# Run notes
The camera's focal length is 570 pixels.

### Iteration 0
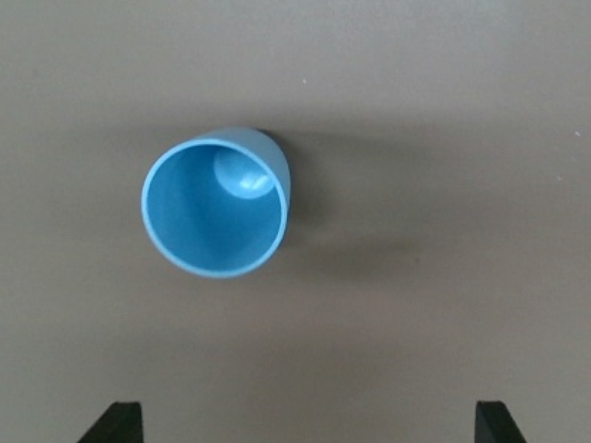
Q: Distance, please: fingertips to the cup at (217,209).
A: Estimated at 243 millimeters.

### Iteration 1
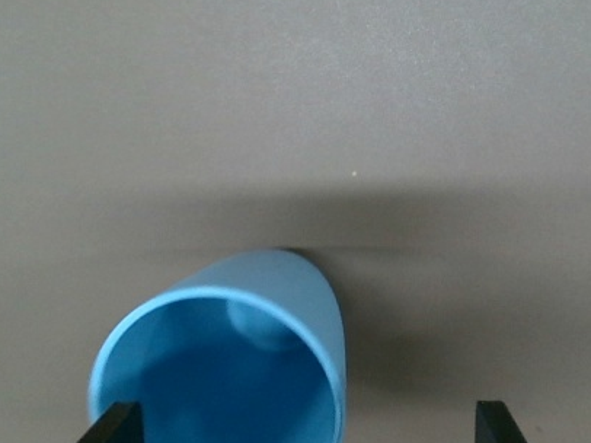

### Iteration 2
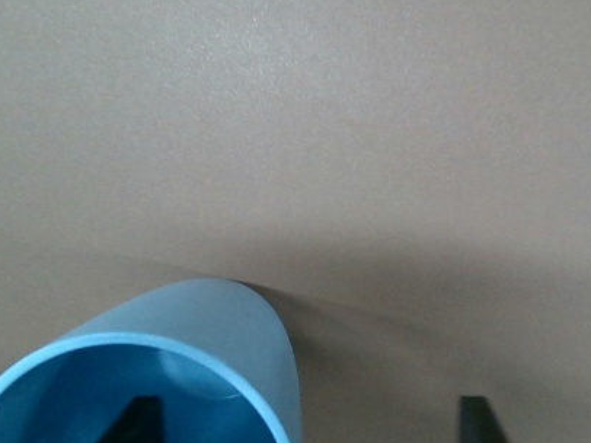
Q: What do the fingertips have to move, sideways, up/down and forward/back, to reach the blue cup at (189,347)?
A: 26 millimeters to the left, 31 millimeters up and 30 millimeters back from the fingertips.
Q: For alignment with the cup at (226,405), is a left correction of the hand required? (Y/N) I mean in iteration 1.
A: Y
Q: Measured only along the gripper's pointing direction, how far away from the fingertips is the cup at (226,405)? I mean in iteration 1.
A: Around 66 millimeters to go.
